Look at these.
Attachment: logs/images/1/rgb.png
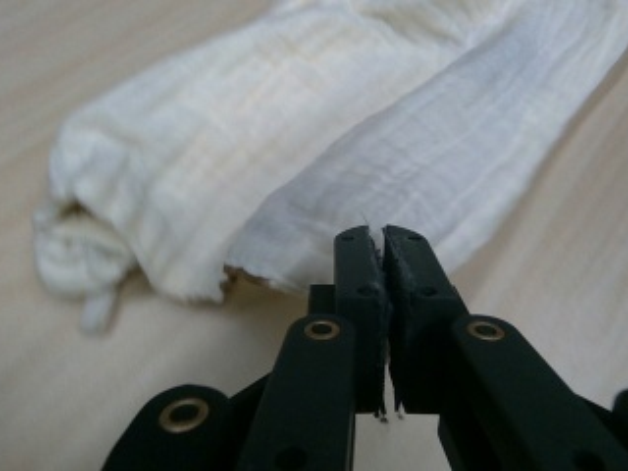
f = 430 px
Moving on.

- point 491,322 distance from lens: 3 inches
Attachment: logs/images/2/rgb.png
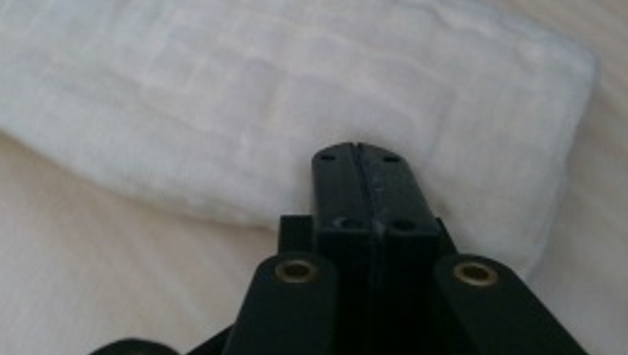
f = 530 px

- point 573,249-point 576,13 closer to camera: point 573,249
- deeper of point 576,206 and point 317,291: point 576,206
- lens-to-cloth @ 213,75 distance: 4 inches
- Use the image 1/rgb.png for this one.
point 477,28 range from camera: 8 inches
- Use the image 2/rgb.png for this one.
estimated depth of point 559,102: 4 inches
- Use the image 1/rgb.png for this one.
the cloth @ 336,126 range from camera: 8 inches
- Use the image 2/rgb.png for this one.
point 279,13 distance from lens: 5 inches
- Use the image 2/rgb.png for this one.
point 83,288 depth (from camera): 5 inches
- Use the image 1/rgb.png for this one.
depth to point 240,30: 8 inches
